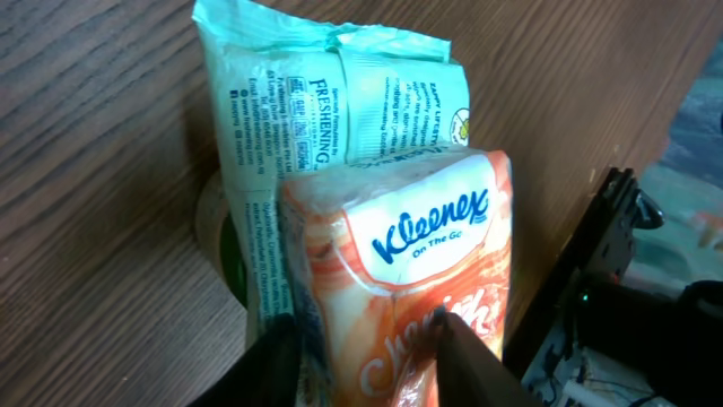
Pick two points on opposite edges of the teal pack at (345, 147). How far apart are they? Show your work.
Physical size: about 6.9 cm
Edge pixels: (221, 170), (467, 126)
Size in pixels = sqrt((467 - 221)^2 + (170 - 126)^2) = 250 px
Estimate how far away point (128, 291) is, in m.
0.17
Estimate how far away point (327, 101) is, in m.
0.09
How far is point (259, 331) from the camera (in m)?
0.09
